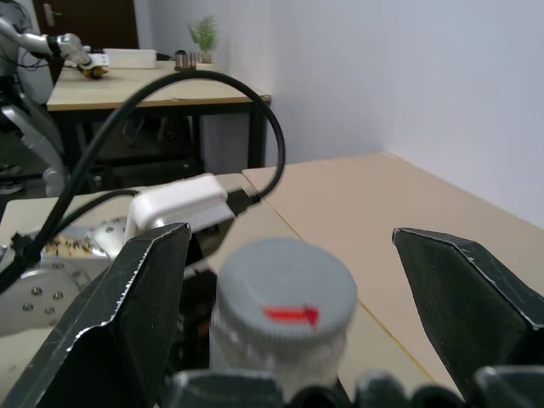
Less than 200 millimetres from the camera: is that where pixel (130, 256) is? Yes
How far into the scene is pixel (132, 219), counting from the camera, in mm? 170
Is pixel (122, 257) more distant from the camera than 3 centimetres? Yes
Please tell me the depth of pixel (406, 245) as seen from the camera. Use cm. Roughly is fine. 10
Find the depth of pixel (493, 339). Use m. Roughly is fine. 0.06
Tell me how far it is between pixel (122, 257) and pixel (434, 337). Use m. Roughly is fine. 0.08
